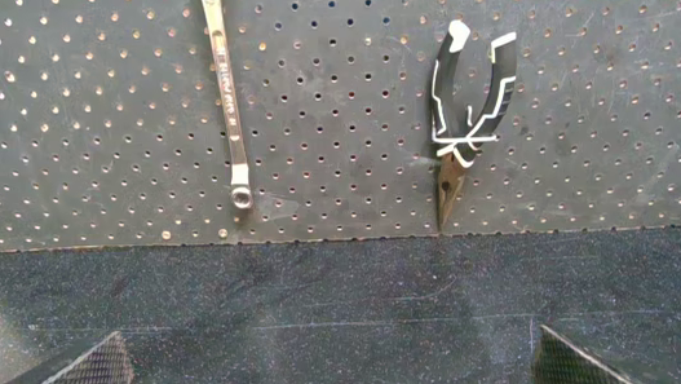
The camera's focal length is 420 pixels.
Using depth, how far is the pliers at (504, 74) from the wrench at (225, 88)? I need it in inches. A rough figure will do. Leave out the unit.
8
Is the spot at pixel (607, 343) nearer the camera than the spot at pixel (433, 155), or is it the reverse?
spot at pixel (607, 343)
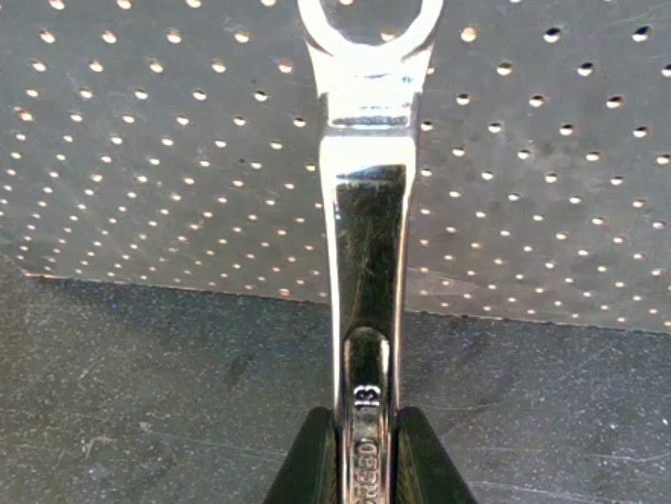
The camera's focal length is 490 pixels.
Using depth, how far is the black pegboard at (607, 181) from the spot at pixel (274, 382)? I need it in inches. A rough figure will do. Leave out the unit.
9
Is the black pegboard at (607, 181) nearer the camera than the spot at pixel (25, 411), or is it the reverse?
black pegboard at (607, 181)
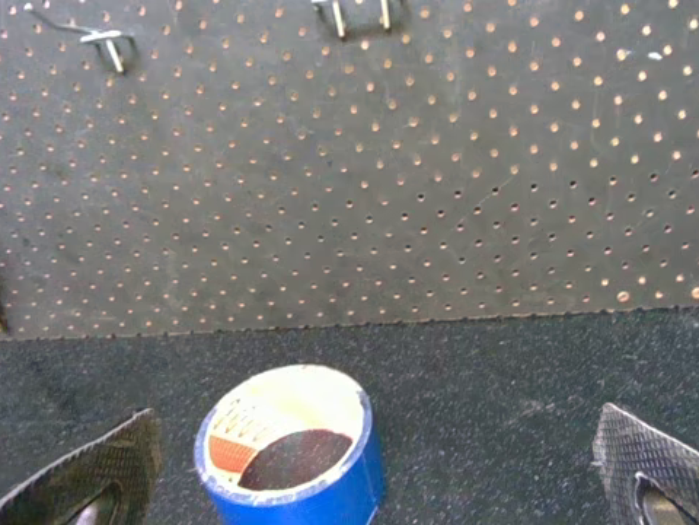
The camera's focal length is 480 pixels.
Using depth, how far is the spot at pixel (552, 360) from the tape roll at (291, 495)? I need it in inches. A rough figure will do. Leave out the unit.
8
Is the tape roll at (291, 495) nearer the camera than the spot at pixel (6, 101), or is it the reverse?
tape roll at (291, 495)
